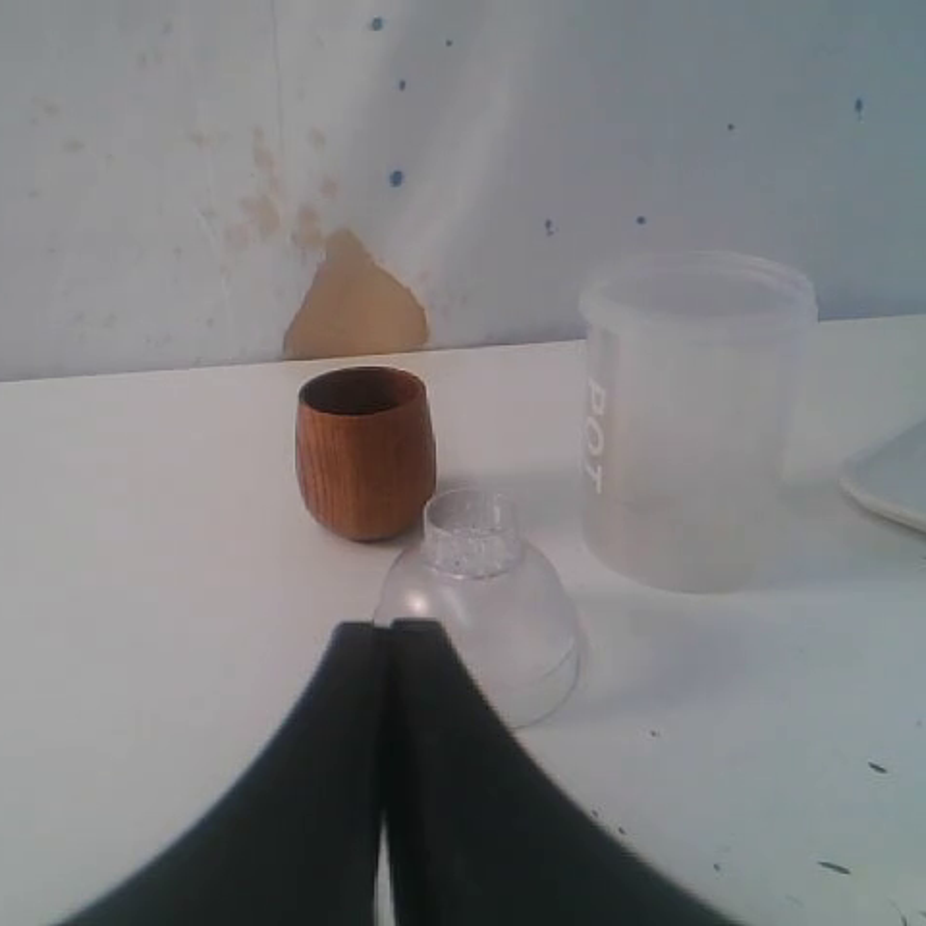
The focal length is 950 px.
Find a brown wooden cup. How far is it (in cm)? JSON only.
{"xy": [377, 458], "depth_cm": 47.2}
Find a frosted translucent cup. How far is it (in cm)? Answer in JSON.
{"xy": [697, 336], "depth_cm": 38.9}
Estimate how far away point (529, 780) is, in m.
0.080
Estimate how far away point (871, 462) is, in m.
0.537
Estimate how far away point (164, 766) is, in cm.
36.0
